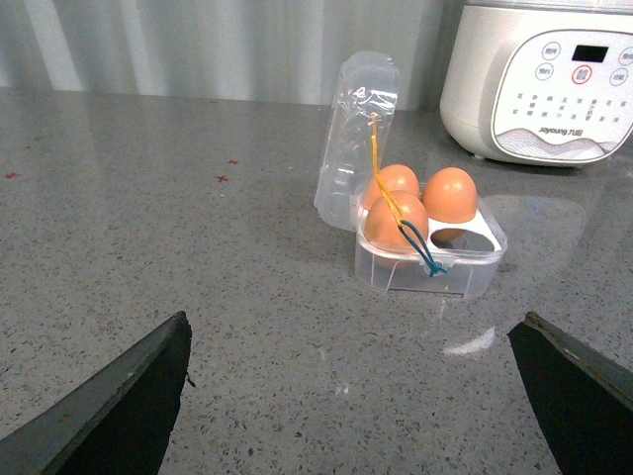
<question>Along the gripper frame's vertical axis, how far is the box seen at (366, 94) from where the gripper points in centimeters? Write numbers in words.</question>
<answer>three centimetres up</answer>
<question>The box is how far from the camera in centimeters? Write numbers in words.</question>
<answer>twenty-one centimetres</answer>
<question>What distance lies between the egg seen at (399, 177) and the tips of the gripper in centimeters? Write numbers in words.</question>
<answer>twenty centimetres</answer>
